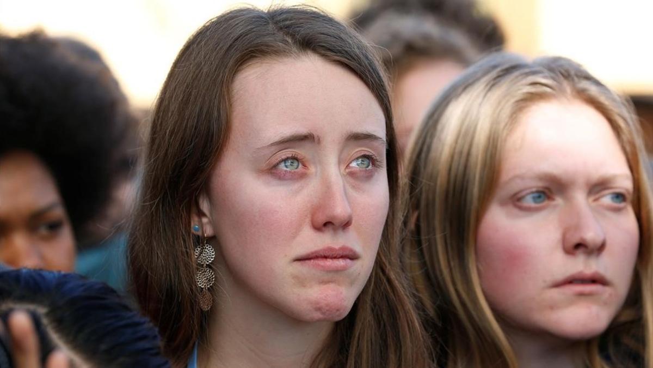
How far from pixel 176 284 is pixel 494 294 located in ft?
3.81

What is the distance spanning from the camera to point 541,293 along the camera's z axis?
579 cm

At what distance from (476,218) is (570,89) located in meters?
0.56

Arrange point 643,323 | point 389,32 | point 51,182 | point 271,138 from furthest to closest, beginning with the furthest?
point 389,32 > point 51,182 > point 643,323 > point 271,138

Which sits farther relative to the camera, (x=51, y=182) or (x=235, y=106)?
(x=51, y=182)

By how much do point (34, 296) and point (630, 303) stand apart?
3055 mm

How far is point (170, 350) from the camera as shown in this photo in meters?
5.26

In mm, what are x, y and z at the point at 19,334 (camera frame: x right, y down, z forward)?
(-515, 252, 3432)

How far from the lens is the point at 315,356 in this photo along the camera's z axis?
17.1 feet

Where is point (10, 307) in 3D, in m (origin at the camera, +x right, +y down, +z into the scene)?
(-0.56, 0.22, 3.63)

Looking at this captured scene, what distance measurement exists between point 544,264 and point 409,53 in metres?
3.47

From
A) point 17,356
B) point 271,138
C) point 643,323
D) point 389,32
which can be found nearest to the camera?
point 17,356

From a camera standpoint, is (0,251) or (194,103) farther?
(0,251)

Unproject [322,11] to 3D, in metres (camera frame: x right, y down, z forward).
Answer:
(-0.01, -0.46, 5.48)

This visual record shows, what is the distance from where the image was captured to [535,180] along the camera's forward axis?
586 centimetres

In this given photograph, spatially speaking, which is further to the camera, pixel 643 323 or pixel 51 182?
pixel 51 182

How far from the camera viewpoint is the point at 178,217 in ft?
16.9

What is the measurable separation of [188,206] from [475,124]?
1.34 metres

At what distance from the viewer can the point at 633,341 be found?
6219 mm

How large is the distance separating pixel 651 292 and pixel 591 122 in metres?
0.57

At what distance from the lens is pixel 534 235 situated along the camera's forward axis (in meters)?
5.81

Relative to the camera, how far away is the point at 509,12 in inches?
675

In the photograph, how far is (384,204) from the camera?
199 inches
